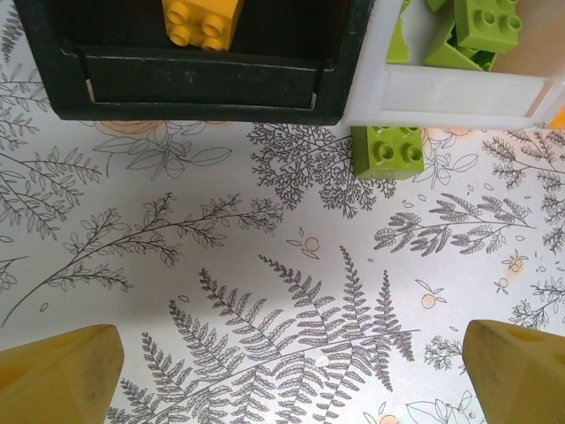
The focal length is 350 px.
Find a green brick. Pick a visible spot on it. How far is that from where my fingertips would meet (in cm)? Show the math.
Where the fingertips would meet: at (292, 338), depth ≈ 9.4 cm
Green brick: at (387, 152), depth ≈ 17.3 cm
Ahead = object depth − fingertip depth = 17.3 − 9.4 = 7.9 cm
Right of the fingertips ≈ 4.9 cm
Down from the fingertips ≈ -6.5 cm
Total distance = √(ahead² + right² + down²) = √(7.9² + 4.9² + (-6.5)²) = 11.3 cm
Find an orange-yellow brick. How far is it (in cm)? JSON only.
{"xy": [205, 24], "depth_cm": 15.2}
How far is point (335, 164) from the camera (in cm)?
18.8
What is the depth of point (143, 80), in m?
0.13
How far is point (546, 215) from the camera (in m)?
0.22
